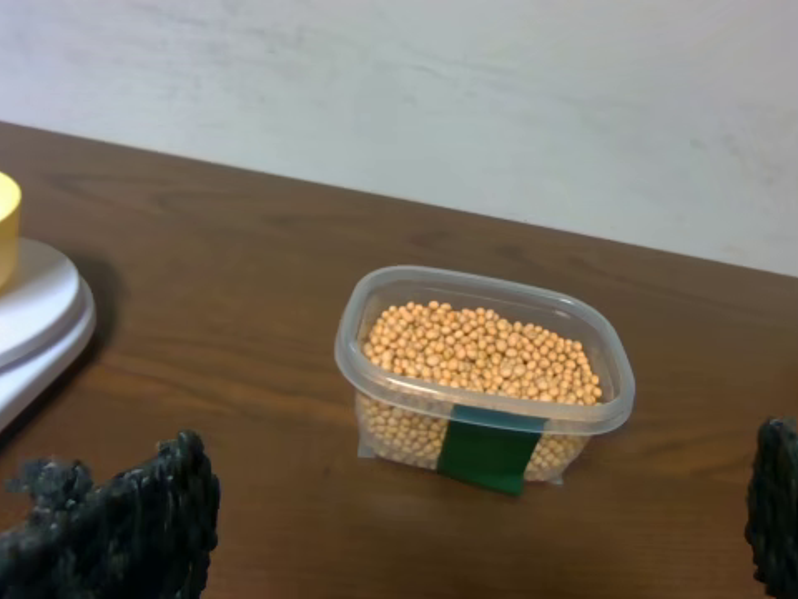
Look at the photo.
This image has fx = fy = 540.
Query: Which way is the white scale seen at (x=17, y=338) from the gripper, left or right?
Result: left
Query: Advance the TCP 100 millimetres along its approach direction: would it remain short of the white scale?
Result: yes
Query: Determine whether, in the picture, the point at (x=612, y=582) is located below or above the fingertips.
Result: below
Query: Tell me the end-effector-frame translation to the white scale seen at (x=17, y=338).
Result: left 233 millimetres, down 61 millimetres, forward 165 millimetres
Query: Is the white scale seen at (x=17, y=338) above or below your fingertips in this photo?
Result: above
